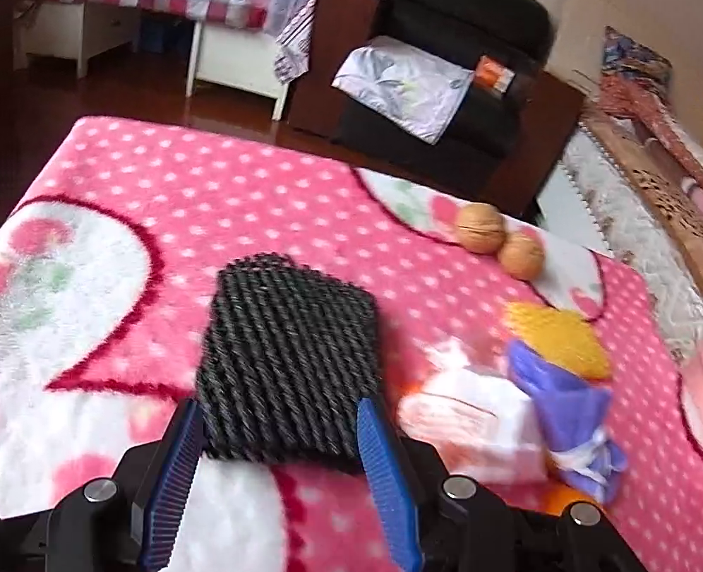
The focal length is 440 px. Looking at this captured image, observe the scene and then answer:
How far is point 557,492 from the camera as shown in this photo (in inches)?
6.87

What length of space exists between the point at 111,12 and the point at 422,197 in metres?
1.858

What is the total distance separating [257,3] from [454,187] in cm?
90.7

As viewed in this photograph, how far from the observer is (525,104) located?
1.262 meters

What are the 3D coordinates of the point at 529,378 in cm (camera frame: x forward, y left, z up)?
(17.1, -7.6, -3.8)

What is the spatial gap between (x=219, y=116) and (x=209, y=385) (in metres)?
1.482

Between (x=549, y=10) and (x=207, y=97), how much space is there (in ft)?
5.177

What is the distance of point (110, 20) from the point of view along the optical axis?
1.401m

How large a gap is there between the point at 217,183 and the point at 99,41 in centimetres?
177.8

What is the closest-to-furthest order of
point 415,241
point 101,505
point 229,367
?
point 101,505 → point 229,367 → point 415,241

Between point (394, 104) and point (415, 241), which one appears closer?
point (415, 241)

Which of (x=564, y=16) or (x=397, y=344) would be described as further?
(x=564, y=16)

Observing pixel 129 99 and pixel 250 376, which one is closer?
pixel 250 376

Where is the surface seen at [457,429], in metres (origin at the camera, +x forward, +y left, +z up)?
(0.153, -0.040, -0.053)

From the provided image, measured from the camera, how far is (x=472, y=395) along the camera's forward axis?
0.162m

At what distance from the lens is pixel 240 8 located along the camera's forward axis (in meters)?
1.192

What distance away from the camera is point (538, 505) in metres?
0.179

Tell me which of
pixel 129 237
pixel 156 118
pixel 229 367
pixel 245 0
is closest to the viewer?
pixel 229 367

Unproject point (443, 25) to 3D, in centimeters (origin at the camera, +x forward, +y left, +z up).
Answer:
(150.1, -40.7, 103.7)

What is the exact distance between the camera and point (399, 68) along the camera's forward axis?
124.4 cm

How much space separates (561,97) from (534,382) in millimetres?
1356

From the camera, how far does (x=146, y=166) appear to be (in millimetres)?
249

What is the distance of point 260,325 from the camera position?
0.173 meters
